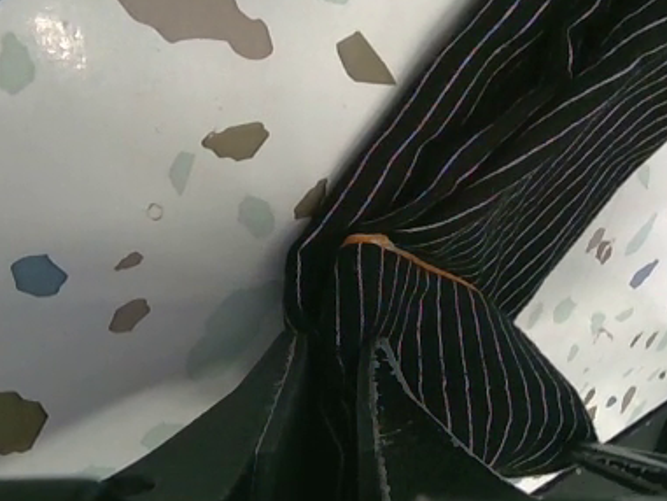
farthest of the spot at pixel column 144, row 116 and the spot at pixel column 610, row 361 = spot at pixel column 610, row 361
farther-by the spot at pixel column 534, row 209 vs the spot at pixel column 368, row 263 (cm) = 4.1
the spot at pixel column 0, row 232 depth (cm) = 11.0
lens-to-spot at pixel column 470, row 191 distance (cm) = 15.9
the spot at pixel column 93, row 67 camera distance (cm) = 10.6
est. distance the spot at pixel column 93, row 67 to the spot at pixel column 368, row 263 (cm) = 6.9
